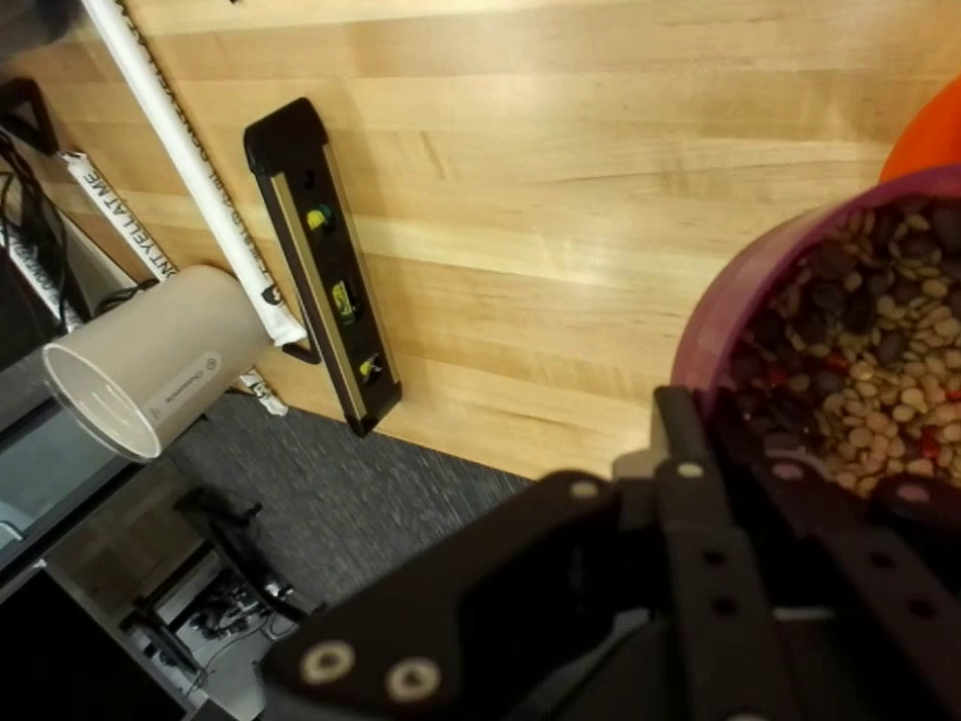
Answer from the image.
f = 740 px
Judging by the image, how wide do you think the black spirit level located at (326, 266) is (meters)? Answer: 0.043
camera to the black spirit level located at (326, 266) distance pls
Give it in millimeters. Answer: 431
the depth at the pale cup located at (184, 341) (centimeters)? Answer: 50.5
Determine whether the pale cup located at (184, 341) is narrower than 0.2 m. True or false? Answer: true
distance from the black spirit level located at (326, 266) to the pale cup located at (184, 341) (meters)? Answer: 0.147
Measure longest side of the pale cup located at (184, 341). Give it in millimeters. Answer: 142
